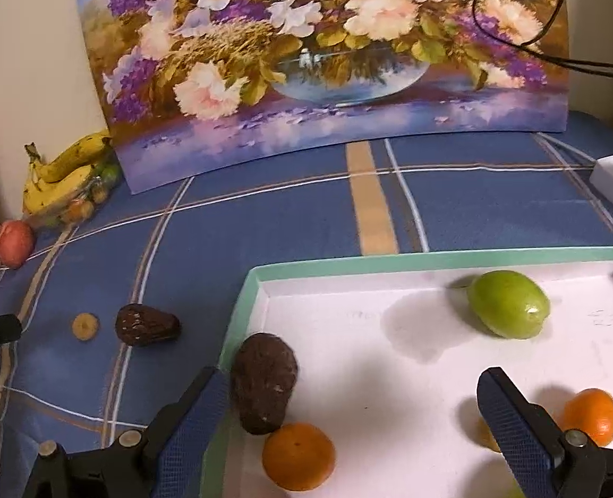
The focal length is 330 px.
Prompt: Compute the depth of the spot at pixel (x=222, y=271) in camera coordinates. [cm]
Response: 25 cm

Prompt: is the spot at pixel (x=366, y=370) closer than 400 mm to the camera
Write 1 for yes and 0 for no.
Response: 1

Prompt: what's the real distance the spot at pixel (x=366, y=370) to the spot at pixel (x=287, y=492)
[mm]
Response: 84 mm

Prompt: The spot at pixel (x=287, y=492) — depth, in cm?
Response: 14 cm

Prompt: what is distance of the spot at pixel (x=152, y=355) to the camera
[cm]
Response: 22 cm

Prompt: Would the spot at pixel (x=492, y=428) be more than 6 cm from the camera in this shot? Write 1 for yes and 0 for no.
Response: 1

